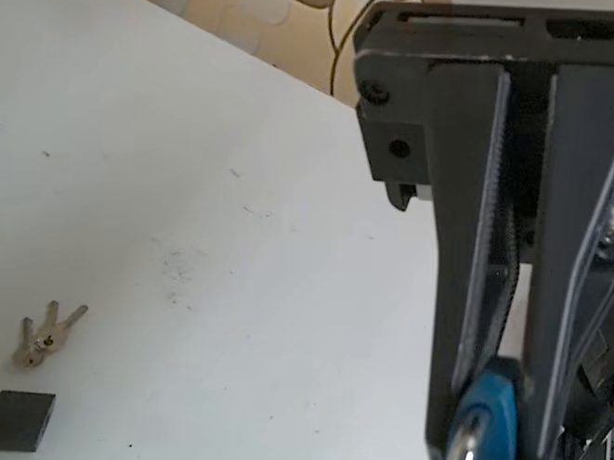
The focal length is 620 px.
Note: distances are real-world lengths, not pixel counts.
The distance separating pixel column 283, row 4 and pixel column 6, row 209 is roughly 15 in.
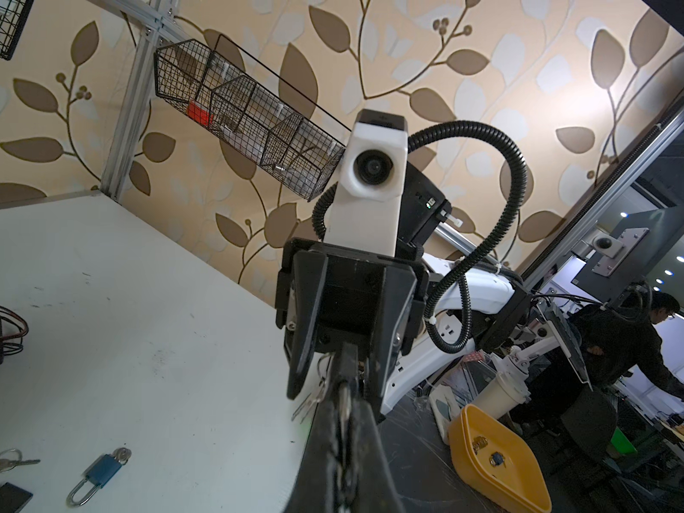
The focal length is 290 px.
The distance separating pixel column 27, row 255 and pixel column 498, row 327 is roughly 32 in.
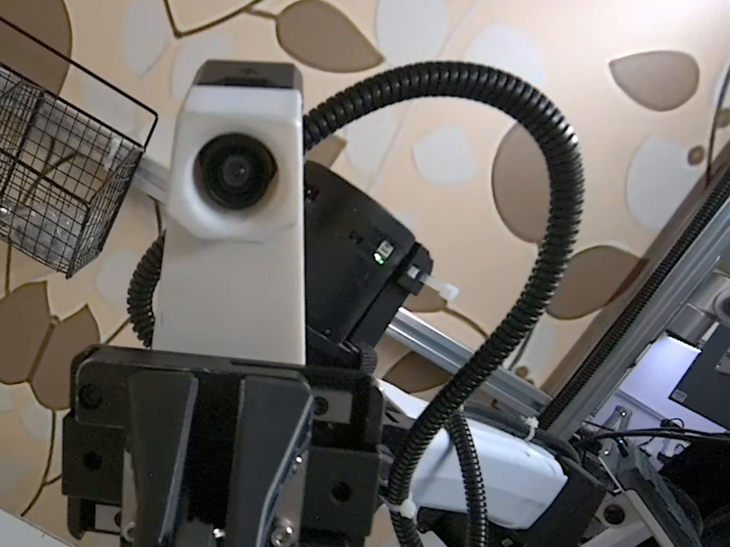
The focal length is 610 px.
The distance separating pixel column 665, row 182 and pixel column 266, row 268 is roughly 26 in.
